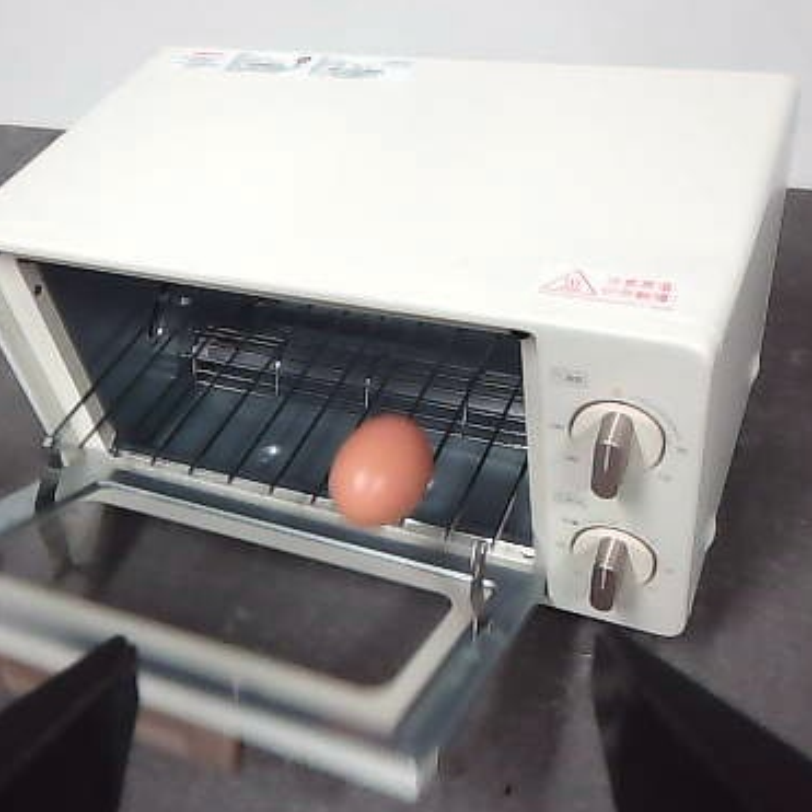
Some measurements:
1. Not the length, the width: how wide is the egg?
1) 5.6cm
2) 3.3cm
1
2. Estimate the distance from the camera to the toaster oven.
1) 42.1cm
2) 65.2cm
1
